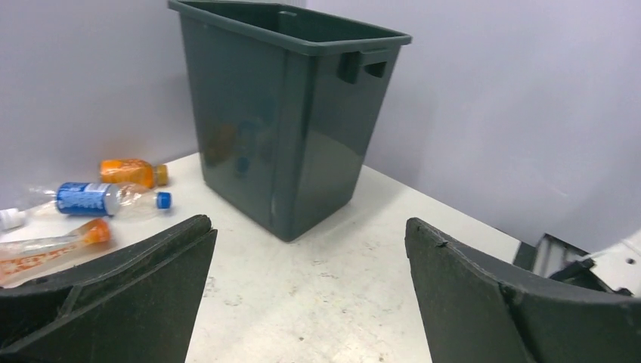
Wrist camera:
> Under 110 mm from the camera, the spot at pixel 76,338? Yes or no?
yes
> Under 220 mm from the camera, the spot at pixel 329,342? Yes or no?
no
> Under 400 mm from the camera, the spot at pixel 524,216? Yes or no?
no
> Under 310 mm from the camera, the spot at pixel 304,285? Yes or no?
no
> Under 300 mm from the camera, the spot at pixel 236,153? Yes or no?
no
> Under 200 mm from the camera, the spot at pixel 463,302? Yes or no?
yes
